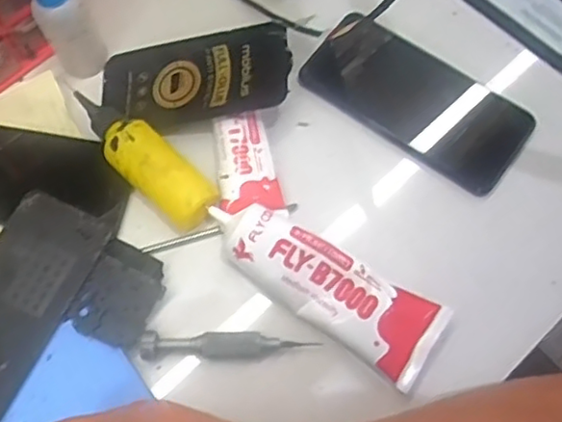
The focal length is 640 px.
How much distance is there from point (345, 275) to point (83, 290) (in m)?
0.17

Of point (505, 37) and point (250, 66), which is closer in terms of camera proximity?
point (250, 66)

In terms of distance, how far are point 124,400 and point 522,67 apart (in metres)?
0.37

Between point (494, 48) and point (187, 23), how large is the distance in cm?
24.2

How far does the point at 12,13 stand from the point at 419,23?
311 mm

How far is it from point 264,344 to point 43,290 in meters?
0.15

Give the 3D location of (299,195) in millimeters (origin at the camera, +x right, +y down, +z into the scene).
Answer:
(23, -19, 785)

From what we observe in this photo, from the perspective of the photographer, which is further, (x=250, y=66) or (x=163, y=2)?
(x=163, y=2)

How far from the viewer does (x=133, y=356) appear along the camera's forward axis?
1.304 ft

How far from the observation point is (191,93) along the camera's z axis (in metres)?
0.45

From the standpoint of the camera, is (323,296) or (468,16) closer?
(323,296)

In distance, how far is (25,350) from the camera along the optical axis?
0.39 metres

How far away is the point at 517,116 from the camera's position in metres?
0.46

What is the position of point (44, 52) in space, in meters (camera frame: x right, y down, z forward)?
(-0.179, -0.120, 0.481)

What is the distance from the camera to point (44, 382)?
1.278 feet

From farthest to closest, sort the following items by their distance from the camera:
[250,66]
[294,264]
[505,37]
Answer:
[505,37], [250,66], [294,264]

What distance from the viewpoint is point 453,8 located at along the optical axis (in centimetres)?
51.2

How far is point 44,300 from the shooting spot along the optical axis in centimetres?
40.6

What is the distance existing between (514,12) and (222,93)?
0.25 m

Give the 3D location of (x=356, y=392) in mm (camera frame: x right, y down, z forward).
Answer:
(46, 111, 395)

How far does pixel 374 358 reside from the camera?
0.39 metres

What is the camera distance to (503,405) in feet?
1.03

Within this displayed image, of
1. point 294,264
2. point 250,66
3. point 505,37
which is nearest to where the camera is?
point 294,264
